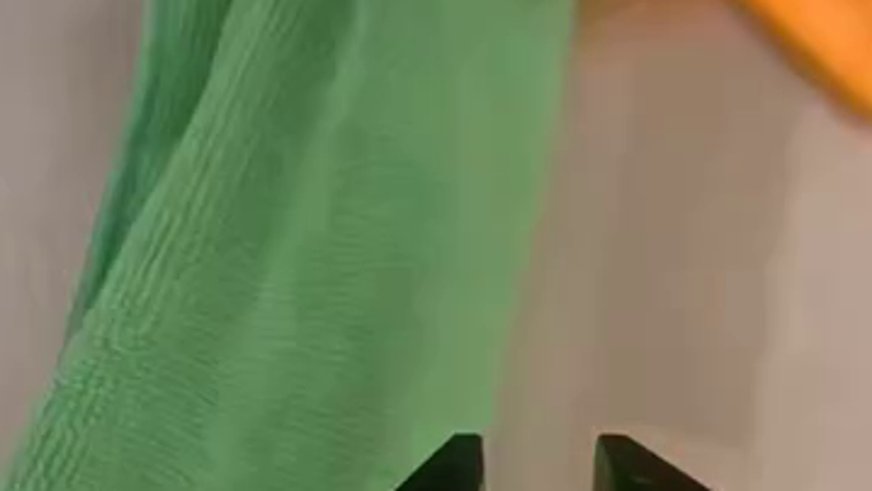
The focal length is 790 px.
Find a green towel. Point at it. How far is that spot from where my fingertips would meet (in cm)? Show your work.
Where the fingertips would meet: pixel (531, 463), depth ≈ 11.0 cm
Green towel: pixel (282, 358), depth ≈ 16.2 cm
Forward = object depth − fingertip depth = 16.2 − 11.0 = 5.2 cm
Right of the fingertips ≈ -4.6 cm
Down from the fingertips ≈ -1.2 cm
Straight-line distance = √(forward² + right² + down²) = √(5.2² + (-4.6)² + (-1.2)²) = 7.0 cm
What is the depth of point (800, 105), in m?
0.207
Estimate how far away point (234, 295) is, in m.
0.159
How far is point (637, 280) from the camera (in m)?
0.191
